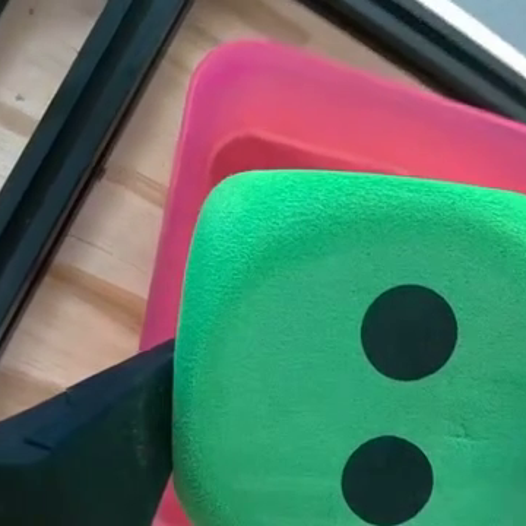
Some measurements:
Aligning with the pink bin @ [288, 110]. Lateral correction? Vertical correction? Round it.
left by 3 cm and up by 5 cm
What forward advance puts the fingertips level with the pink bin? Round it.
roughly 10 cm
Is the gap between the fingertips and the green die smaller than 1 cm?
no
